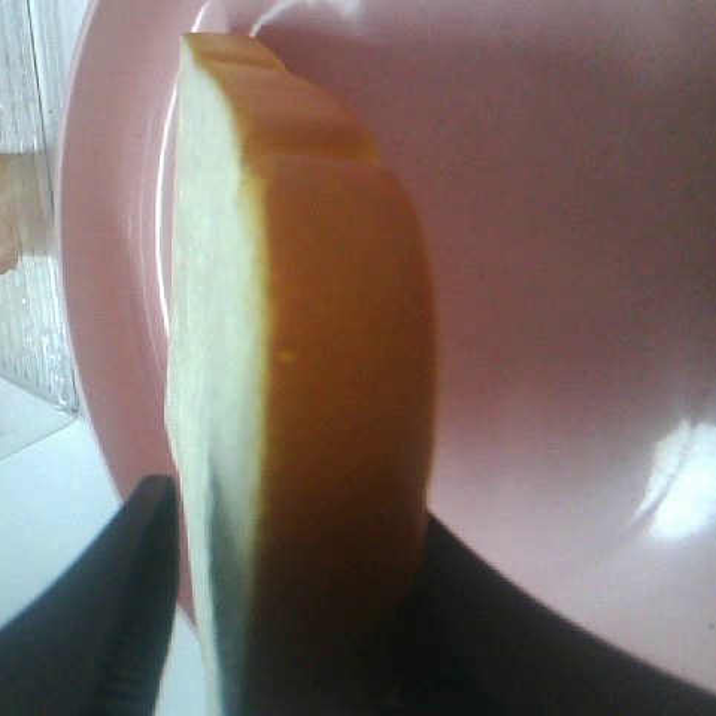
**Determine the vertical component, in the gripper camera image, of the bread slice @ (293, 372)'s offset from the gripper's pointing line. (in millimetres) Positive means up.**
42

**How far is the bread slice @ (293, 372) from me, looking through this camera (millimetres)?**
74

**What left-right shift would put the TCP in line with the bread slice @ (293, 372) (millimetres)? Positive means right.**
3

